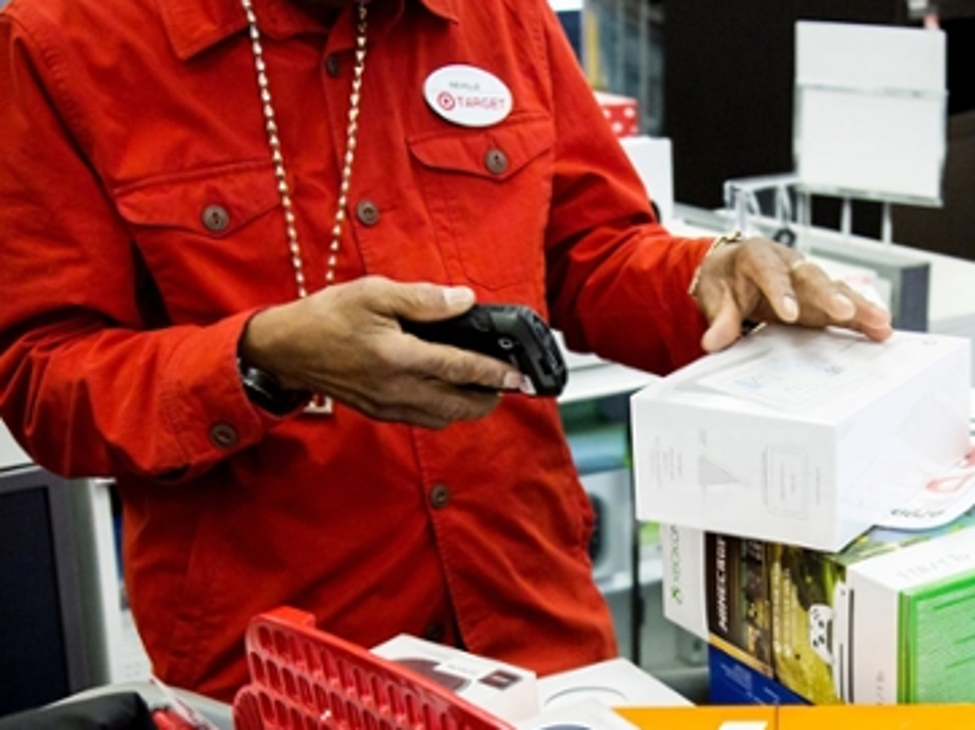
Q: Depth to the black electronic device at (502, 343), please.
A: 6.6 ft, roughly.
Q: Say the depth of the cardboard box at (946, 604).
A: 6.4 ft.
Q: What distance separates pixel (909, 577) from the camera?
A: Roughly 6.4 ft.
